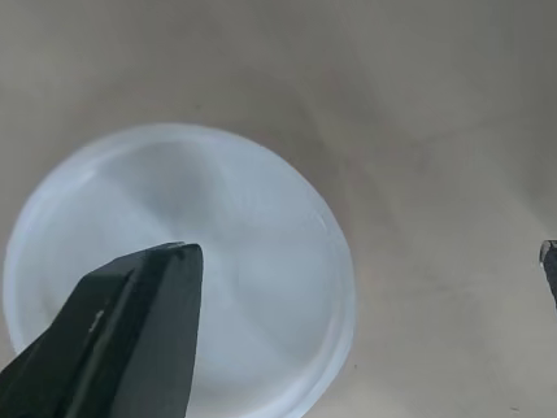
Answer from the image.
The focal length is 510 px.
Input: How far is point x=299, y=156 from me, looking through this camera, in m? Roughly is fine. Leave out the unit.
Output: 0.10
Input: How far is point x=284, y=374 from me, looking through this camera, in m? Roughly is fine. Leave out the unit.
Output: 0.11
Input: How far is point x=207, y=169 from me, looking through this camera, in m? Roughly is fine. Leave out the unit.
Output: 0.10
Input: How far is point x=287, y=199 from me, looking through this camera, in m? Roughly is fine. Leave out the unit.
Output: 0.10
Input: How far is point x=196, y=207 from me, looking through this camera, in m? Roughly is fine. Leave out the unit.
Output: 0.10
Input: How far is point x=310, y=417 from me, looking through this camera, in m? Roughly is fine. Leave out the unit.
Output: 0.11
